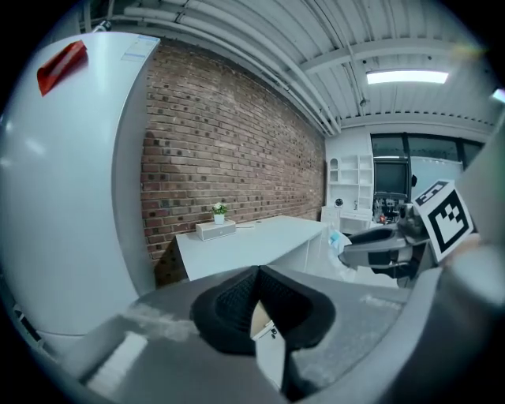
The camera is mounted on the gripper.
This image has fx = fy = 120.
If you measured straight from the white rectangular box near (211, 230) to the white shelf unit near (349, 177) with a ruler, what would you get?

Roughly 2832 mm in a straight line.

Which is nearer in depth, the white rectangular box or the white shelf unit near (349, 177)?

The white rectangular box is nearer the lens.

